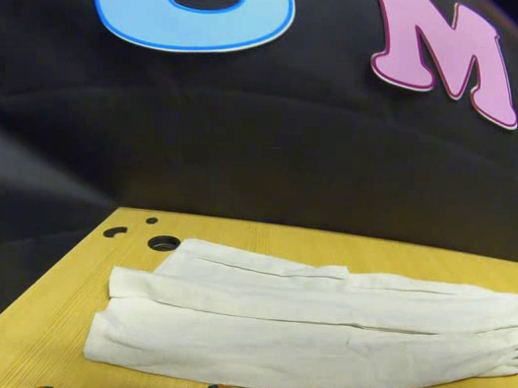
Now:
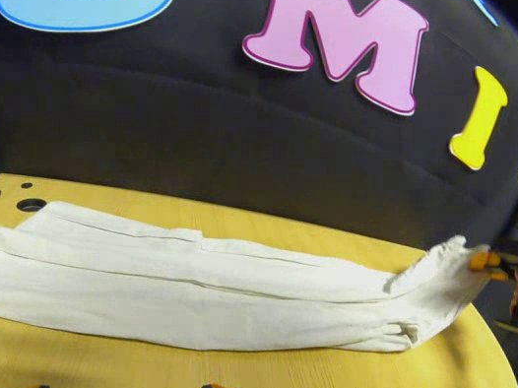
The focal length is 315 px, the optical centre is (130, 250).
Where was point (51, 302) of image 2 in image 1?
[213, 353]
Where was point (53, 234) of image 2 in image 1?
[198, 278]
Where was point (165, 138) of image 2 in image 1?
[300, 165]
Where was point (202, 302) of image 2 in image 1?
[365, 344]
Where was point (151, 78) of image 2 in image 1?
[281, 101]
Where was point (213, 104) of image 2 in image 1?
[345, 127]
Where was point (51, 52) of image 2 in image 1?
[172, 76]
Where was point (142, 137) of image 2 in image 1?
[276, 165]
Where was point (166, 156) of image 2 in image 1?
[301, 185]
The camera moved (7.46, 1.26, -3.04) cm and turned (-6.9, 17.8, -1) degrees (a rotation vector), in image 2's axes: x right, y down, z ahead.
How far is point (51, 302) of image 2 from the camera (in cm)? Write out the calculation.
Match in image 1: (213, 353)
Lens distortion: too large to triangulate
Depth ≈ 34.5 cm
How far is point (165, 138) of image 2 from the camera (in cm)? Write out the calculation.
Match in image 1: (300, 165)
Lens distortion: too large to triangulate
Depth ≈ 53.2 cm
